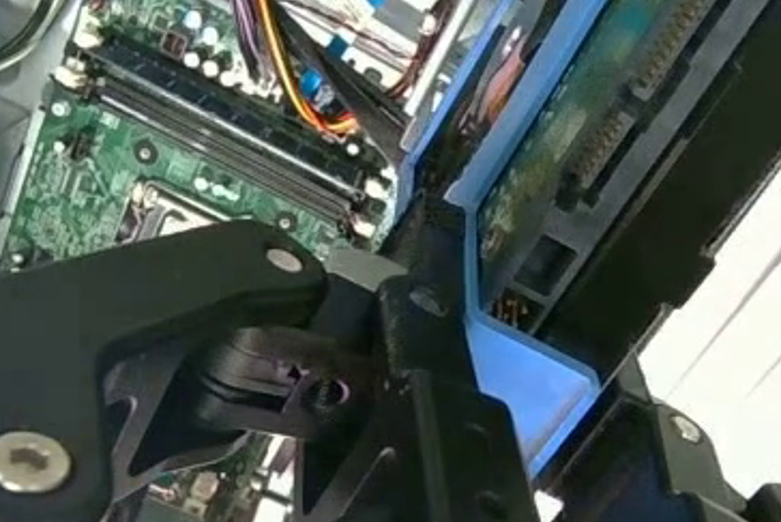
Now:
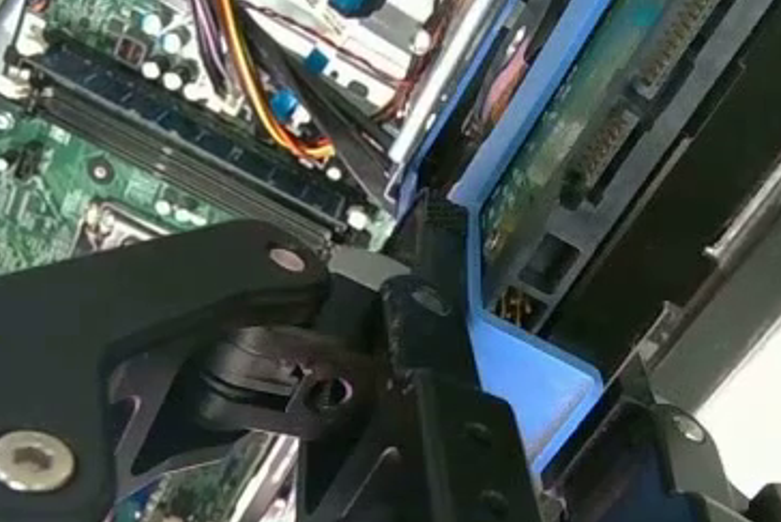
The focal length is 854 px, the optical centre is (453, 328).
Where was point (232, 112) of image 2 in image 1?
[264, 95]
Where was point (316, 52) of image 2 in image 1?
[337, 40]
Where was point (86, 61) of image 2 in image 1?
[135, 53]
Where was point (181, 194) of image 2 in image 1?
[216, 171]
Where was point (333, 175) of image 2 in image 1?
[352, 150]
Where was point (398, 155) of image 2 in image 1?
[412, 110]
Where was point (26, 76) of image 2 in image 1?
[82, 67]
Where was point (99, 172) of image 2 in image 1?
[144, 154]
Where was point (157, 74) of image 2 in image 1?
[197, 63]
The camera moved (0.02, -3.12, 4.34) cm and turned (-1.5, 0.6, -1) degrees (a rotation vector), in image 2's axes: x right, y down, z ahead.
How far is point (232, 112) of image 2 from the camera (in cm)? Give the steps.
Match in image 1: (264, 95)
Lens distortion: small
Without the rotation = (264, 95) rotated by (1.5, -0.6, 1) degrees = (257, 67)
Parallax in y = 67 - 112 = -45 px
Pixels from centre = 67 - 328 = -261 px
Depth = (focal length · move down - pixels from centre · move ahead) / parallax = (854 · (-3.12) - (-261) · 4.34) / (-45) = (-2664.48 - (-1132.74)) / (-45) = -1531.74 / (-45) = 34.0 cm
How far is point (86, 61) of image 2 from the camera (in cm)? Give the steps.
Match in image 1: (135, 53)
Lens distortion: small
Without the rotation = (135, 53) rotated by (1.5, -0.6, 1) degrees = (127, 21)
Parallax in x = 127 - 86 = 41 px
Pixels from centre = 127 - 453 = -326 px
Depth = (focal length · move right - pixels from centre · move ahead) / parallax = (854 · 0.02 - (-326) · 4.34) / 41 = (17.08 - (-1414.84)) / 41 = 1431.92 / 41 = 34.9 cm
